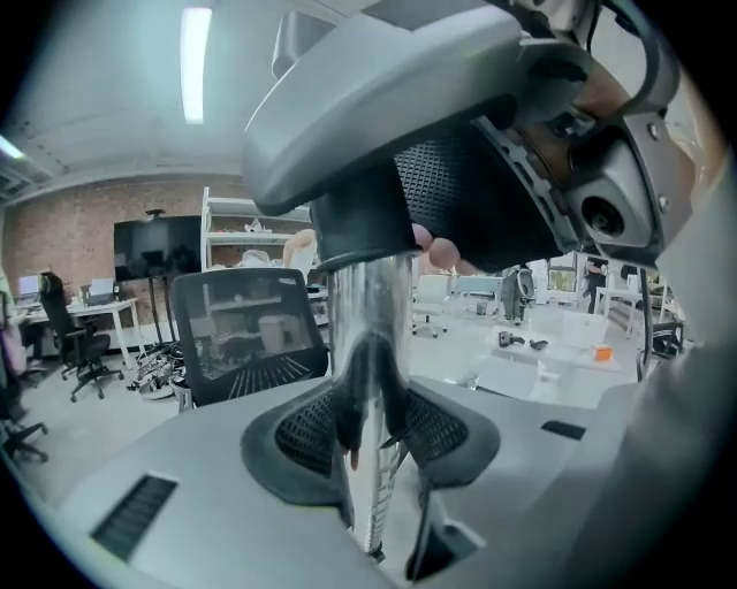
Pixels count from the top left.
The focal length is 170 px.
From the viewpoint of this photo, the point at x=225, y=274 is 52.7 centimetres away.
The point at x=461, y=349 appears at a camera distance of 214.1 centimetres.
The z-distance from the camera to the point at x=242, y=292 is 56.2 centimetres.
From the viewpoint of this photo, the point at x=423, y=267 is 579.3 centimetres away.
The real-world distance between the point at x=240, y=324 and the point at x=225, y=274 is approximately 19.2 centimetres.
The camera sees the point at x=226, y=229 at a depth of 221.8 centimetres.
